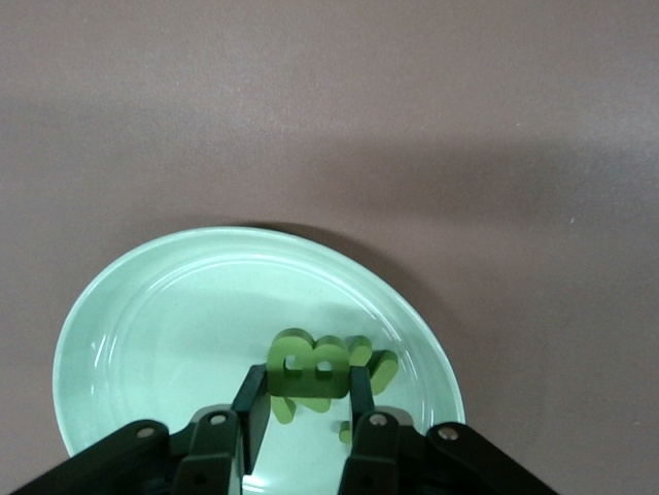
[request] Say the depth of point (129, 393). I need it in cm. No need to be exact.
[reply] 21
[request] What depth does the camera see the green plate located at (155, 308) at? I need it in cm. No need to be exact.
[reply] 20
[request] Tell me the distance from the camera to point (406, 140). I need it in cm. No need to be exact.
[reply] 17
[request] Between the green plate located at (155, 308) and point (202, 289), what's the distance? I need it in cm. No need to be exact.
[reply] 3
[request] Figure out whether point (247, 63) or point (202, 289) is nearer the camera.
[reply] point (247, 63)
[request] From point (406, 140), how far is point (631, 355)? I need it in cm. No need to be exact.
[reply] 14
[request] How far do you reckon point (129, 393) is from point (410, 265)? I need it in cm. No need to be exact.
[reply] 16
[request] What distance is point (35, 223) from the camera at? I need it in cm. No need to be exact.
[reply] 20
